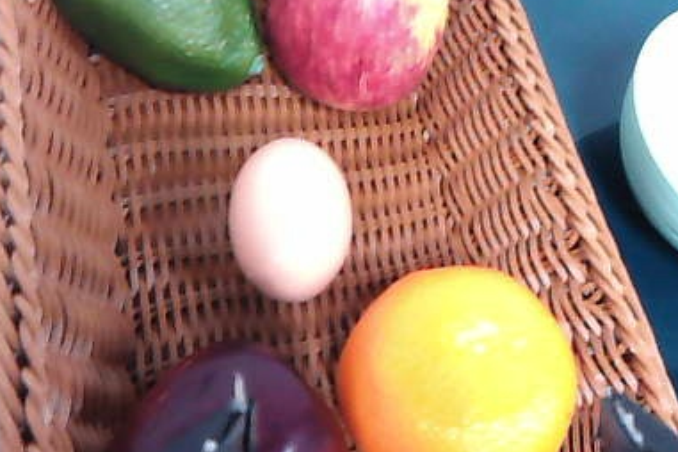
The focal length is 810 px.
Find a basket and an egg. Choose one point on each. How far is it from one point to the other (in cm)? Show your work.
Basket: pixel (31, 141), depth ~ 25.5 cm
Egg: pixel (290, 219), depth ~ 27.3 cm
Gap in the image plane ~ 8.2 cm
Depth gap = 27.3 - 25.5 = 1.8 cm
Distance = sqrt(gap in the image plane**2 + depth gap**2) = sqrt(8.2**2 + 1.8**2) = 8.4 cm
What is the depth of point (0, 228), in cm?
23.2
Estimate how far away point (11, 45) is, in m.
0.261
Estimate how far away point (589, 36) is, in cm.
42.4
